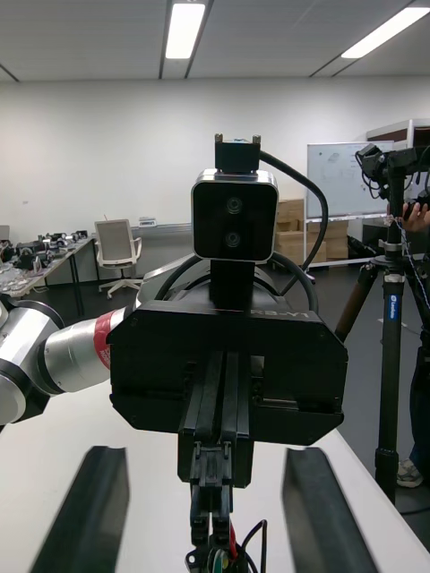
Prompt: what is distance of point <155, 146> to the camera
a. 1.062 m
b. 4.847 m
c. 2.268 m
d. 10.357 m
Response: b

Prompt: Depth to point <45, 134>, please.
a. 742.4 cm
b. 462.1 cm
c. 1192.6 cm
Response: b

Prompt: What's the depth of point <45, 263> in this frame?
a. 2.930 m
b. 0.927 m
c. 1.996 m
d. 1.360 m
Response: a

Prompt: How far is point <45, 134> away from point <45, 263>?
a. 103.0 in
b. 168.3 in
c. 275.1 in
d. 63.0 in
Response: a

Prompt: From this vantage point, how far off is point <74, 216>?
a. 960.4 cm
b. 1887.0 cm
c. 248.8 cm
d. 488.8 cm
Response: d

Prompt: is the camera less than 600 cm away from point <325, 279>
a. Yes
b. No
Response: a

